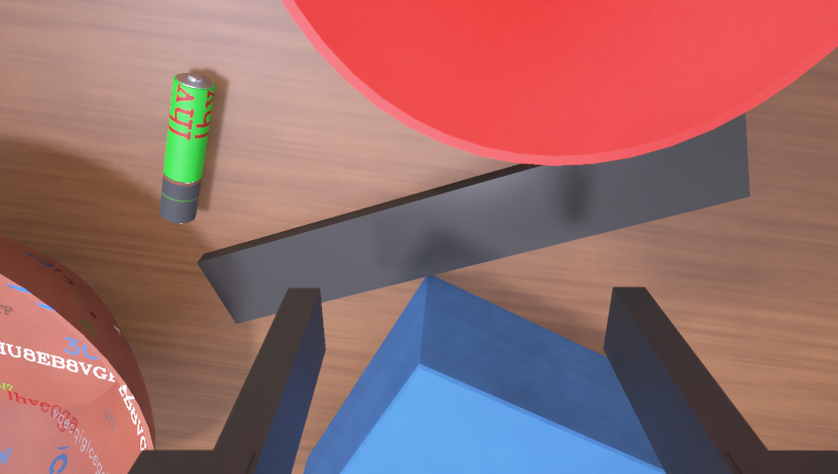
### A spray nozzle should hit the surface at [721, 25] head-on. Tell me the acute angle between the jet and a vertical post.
Roughly 47°

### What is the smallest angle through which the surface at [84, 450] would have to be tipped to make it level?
Roughly 49°

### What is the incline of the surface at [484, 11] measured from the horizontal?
Roughly 45°

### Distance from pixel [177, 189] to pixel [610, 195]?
Roughly 0.13m

